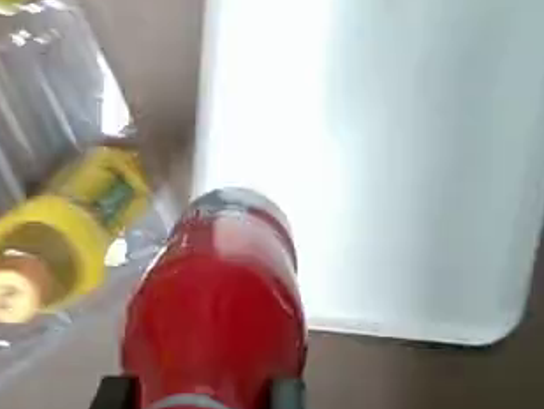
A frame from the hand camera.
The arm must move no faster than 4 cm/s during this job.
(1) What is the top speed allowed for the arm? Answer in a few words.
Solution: 4 cm/s
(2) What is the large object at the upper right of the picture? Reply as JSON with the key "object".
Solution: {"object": "white tray"}
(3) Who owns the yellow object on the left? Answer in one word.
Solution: Unknown
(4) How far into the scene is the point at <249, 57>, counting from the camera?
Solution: about 506 mm
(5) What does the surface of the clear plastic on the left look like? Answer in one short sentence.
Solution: It is shiny, with bright streaks of reflected light.
